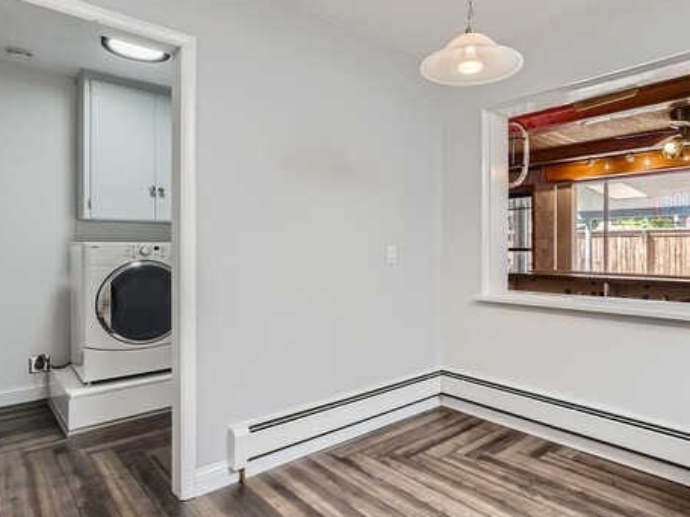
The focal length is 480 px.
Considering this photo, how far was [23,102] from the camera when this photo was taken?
3.46m

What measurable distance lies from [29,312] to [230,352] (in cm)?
199

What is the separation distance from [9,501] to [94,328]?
110 cm

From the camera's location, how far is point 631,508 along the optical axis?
6.34 ft

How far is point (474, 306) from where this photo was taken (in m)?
3.07

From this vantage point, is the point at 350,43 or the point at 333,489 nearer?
the point at 333,489

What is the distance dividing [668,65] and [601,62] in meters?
0.32

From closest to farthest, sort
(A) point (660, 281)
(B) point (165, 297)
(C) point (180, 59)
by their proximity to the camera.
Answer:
1. (C) point (180, 59)
2. (B) point (165, 297)
3. (A) point (660, 281)

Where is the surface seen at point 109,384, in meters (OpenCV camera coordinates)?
(-1.44, 0.78, 3.17)

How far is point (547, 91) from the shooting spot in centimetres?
259

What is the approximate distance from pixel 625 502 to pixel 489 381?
1051mm

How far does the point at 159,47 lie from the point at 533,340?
2431mm

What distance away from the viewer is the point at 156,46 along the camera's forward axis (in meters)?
2.13

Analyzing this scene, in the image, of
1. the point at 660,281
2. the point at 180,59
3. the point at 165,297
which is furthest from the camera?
the point at 660,281

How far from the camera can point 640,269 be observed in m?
5.84

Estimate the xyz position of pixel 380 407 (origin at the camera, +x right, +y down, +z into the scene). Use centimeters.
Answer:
(22, 89, 291)

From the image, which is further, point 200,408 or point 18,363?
point 18,363

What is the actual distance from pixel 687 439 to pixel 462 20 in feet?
7.75

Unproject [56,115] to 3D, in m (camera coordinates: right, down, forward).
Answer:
(-2.02, -1.02, 3.57)

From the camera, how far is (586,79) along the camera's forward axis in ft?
7.82

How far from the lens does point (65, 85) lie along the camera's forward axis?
3598mm

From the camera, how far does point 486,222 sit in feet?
9.81

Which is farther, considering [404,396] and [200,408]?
[404,396]
